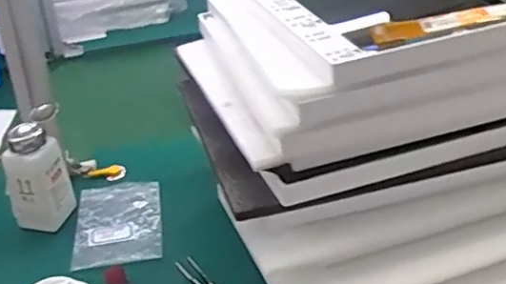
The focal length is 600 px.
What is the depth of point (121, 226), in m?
0.685
